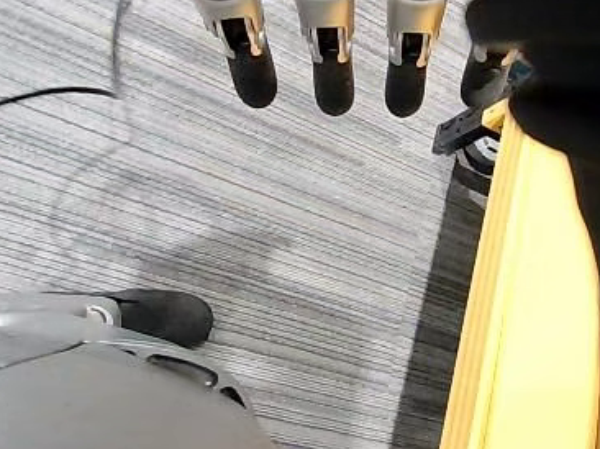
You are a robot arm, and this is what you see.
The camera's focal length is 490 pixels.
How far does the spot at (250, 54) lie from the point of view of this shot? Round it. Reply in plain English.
It's roughly 16 centimeters from the lens.
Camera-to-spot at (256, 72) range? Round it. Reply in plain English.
The depth is 17 centimeters.
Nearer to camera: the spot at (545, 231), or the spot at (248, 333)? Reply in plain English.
The closer one is the spot at (545, 231).
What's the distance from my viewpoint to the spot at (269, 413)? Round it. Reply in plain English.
It's roughly 61 centimeters from the lens.
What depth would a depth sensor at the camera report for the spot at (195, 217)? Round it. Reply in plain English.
Estimated at 61 centimeters.
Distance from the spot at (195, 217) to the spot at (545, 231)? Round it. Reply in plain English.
I get 40 centimeters.
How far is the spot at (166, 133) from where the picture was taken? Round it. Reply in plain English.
Close to 61 centimeters.
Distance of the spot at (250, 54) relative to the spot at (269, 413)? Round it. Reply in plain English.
Somewhere around 52 centimeters.
